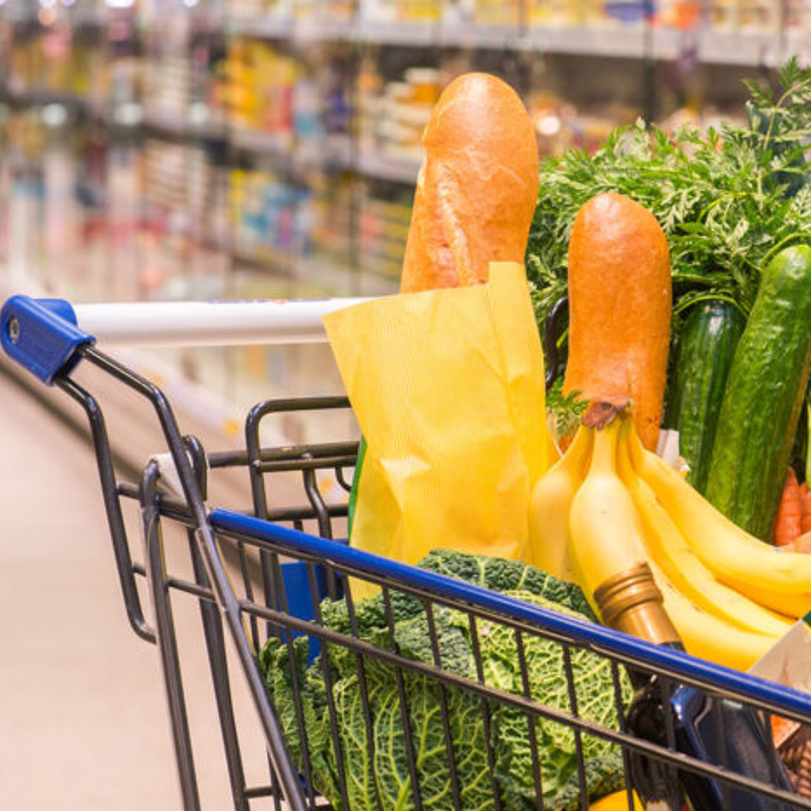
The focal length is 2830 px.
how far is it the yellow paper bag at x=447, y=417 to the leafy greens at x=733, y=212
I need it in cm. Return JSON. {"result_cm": 31}
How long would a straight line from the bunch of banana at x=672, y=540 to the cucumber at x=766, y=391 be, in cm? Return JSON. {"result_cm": 15}
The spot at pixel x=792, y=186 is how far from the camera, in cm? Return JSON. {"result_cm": 225}
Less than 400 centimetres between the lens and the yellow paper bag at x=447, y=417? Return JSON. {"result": true}
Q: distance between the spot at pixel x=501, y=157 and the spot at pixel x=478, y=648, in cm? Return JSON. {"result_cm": 48}
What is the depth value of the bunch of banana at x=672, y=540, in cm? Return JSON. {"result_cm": 199}
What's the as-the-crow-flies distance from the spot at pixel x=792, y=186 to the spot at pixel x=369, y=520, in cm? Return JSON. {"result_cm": 46}
